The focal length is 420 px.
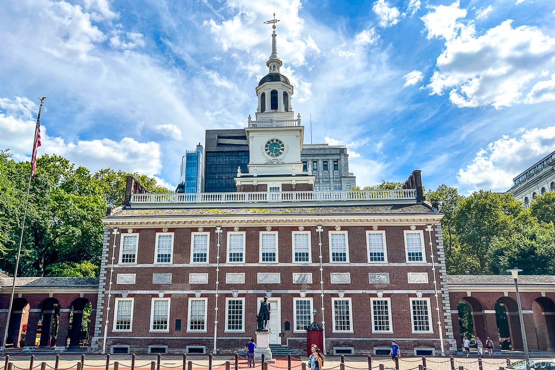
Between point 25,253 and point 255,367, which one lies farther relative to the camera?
point 25,253

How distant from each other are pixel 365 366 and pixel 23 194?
108 feet

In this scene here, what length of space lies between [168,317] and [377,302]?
45.8ft

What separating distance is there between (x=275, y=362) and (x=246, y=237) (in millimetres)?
8778

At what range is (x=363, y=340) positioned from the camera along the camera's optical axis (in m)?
27.3

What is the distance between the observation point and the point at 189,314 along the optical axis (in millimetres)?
28203

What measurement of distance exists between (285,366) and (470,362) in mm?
10493

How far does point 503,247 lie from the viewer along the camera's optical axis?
4075 cm

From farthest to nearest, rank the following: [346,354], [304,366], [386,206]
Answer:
1. [386,206]
2. [346,354]
3. [304,366]

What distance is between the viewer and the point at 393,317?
1091 inches

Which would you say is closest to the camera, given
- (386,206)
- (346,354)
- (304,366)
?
(304,366)

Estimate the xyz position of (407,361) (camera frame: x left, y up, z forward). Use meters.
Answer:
(-7.55, -10.30, 24.62)

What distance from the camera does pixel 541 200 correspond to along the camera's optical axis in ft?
189

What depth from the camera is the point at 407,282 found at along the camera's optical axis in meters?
28.3

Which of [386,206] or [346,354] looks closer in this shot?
[346,354]

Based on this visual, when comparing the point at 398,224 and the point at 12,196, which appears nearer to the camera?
the point at 398,224

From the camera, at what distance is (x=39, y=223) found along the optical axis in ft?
121

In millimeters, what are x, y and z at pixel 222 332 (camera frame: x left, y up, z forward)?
(3595, -9661, 27750)

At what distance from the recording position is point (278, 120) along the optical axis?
42.3 meters

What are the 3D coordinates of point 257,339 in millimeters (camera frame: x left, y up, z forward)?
(1159, -9124, 24953)

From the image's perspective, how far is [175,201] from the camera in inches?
1313

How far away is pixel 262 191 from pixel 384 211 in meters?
12.8

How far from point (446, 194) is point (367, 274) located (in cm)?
3233
